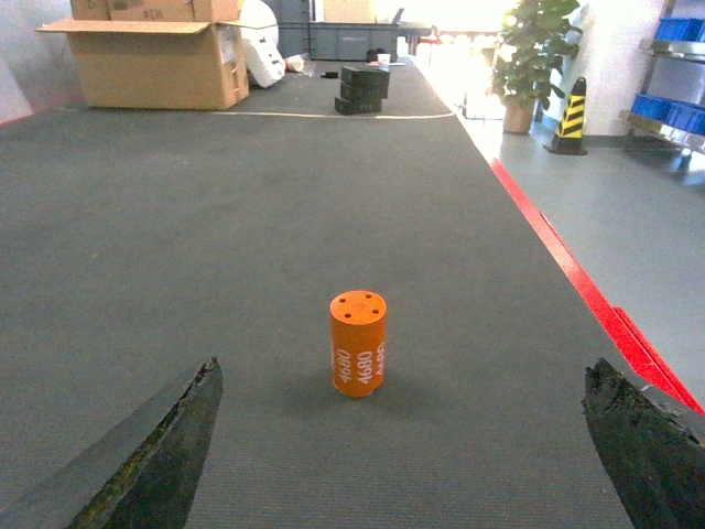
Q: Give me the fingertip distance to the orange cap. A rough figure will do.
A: 10 inches
